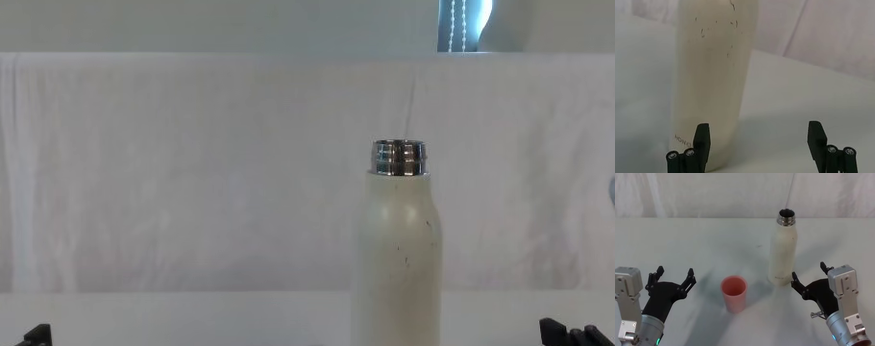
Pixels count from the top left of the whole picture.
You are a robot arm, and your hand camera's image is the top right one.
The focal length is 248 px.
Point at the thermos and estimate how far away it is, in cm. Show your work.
Location: (715, 47)
Edge pixels: (676, 39), (752, 47)
Size in the image = √((752 − 676)² + (47 − 39)²) = 76 px
Physical size ≈ 6.2 cm
Depth = focal length × physical size / size in the image = 248 × 6.2 / 76 = 20.2 cm
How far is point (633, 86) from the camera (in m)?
0.35
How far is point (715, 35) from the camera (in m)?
0.18
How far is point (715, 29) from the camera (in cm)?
17.9
